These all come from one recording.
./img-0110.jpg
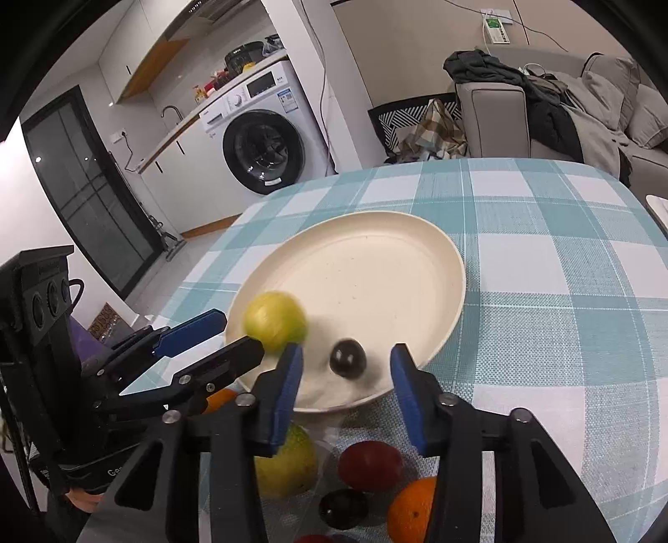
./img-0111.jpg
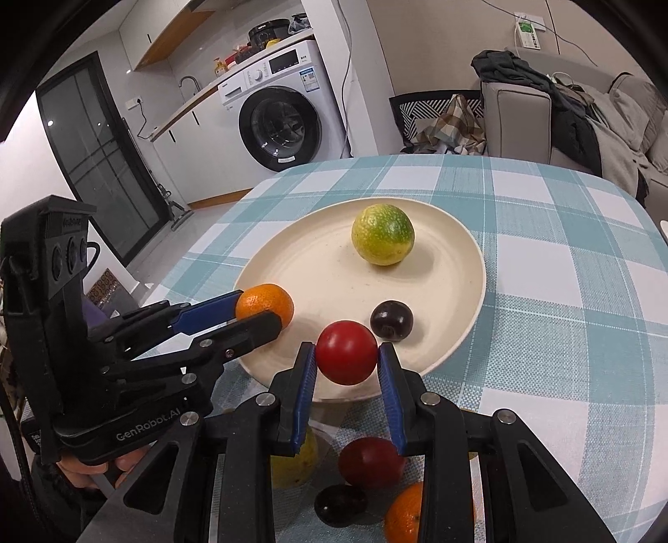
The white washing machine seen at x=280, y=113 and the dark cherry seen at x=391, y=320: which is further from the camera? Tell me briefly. The white washing machine is deeper.
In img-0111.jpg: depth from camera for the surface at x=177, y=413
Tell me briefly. Around 78 mm.
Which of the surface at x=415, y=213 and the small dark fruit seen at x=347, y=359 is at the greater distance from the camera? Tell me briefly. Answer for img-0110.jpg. The surface at x=415, y=213, it's more distant.
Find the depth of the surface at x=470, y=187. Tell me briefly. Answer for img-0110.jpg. I'd say 274 mm.
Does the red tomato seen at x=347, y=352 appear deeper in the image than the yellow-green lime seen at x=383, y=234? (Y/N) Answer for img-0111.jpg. N
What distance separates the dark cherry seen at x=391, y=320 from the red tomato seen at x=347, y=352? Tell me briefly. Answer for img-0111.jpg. Around 51 mm.
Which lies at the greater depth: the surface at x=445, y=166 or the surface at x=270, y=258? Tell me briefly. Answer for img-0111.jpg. It would be the surface at x=445, y=166.
